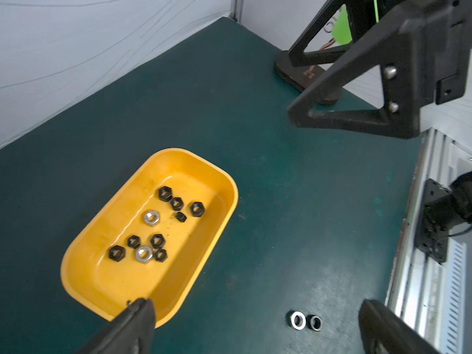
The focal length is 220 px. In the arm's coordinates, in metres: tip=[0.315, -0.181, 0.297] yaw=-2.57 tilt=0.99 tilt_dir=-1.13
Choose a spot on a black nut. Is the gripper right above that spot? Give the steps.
Black nut: at (116, 252)
Going straight down, the gripper lands at: (221, 317)
Gap right in the image ≈ -0.172 m
Gap up in the image ≈ 0.086 m
Image right, in the arm's axes = (cos(yaw), sin(yaw)) = (cos(-2.57), sin(-2.57)) = (-0.841, -0.541)
Image up, in the arm's axes = (-sin(yaw), cos(yaw)) = (0.541, -0.841)
Move = gap right · image right + gap up · image up = -0.172 · (-0.841, -0.541) + 0.086 · (0.541, -0.841) = (0.191, 0.021) m
Goal = tip + move = (0.315, -0.181) + (0.191, 0.021) = (0.506, -0.160) m
Distance to move = √(0.191² + 0.021²) = 0.192 m
Lined up (within 0.02 m)? 0.192 ≥ 0.02, so no
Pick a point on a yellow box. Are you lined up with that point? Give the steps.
Yellow box: at (103, 283)
Going straight down, the gripper lands at: (221, 317)
Gap right in the image ≈ -0.178 m
Gap up in the image ≈ 0.043 m
Image right, in the arm's axes = (cos(yaw), sin(yaw)) = (cos(-2.57), sin(-2.57)) = (-0.841, -0.541)
Image up, in the arm's axes = (-sin(yaw), cos(yaw)) = (0.541, -0.841)
Move = gap right · image right + gap up · image up = -0.178 · (-0.841, -0.541) + 0.043 · (0.541, -0.841) = (0.173, 0.060) m
Goal = tip + move = (0.315, -0.181) + (0.173, 0.060) = (0.488, -0.121) m
Distance to move = √(0.173² + 0.060²) = 0.183 m
Lined up (within 0.02 m)? 0.183 ≥ 0.02, so no
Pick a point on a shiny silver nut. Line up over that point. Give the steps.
Shiny silver nut: at (151, 216)
Going straight down, the gripper lands at: (221, 317)
Gap right in the image ≈ -0.133 m
Gap up in the image ≈ 0.145 m
Image right, in the arm's axes = (cos(yaw), sin(yaw)) = (cos(-2.57), sin(-2.57)) = (-0.841, -0.541)
Image up, in the arm's axes = (-sin(yaw), cos(yaw)) = (0.541, -0.841)
Move = gap right · image right + gap up · image up = -0.133 · (-0.841, -0.541) + 0.145 · (0.541, -0.841) = (0.190, -0.050) m
Goal = tip + move = (0.315, -0.181) + (0.190, -0.050) = (0.505, -0.231) m
Distance to move = √(0.190² + (-0.050)²) = 0.196 m
Lined up to begin with (within 0.02 m)? 0.196 ≥ 0.02, so no
